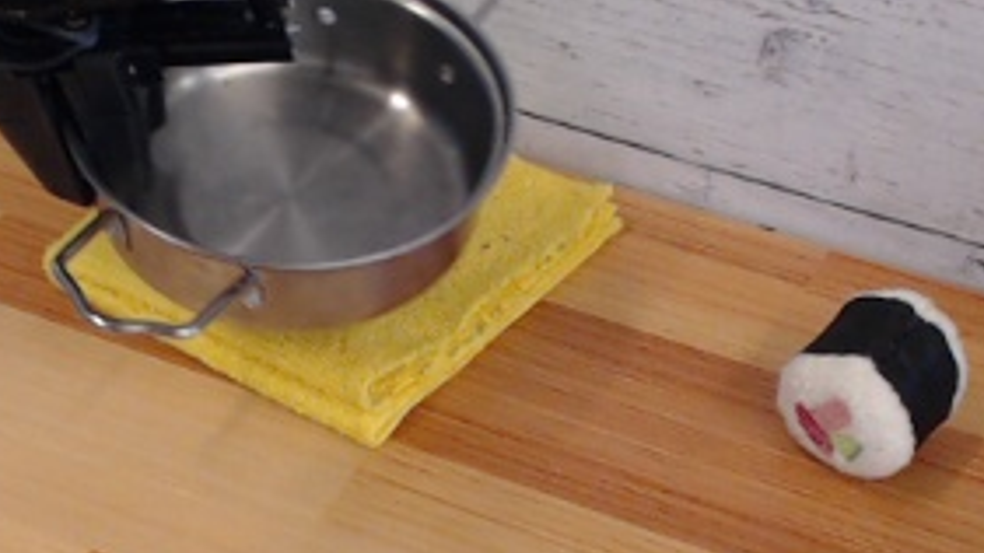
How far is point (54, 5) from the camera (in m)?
0.435
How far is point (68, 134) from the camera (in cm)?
48.5
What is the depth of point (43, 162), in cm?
47.7
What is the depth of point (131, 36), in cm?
44.7
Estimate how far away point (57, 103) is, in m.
0.478
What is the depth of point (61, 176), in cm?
48.2
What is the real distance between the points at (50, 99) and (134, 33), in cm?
3.6
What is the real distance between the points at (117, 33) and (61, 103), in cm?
3.8
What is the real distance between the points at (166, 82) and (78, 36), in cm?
3.5
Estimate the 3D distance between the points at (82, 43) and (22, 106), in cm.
2.0
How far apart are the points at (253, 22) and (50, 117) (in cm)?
5.5
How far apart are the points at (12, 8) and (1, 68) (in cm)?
1.9
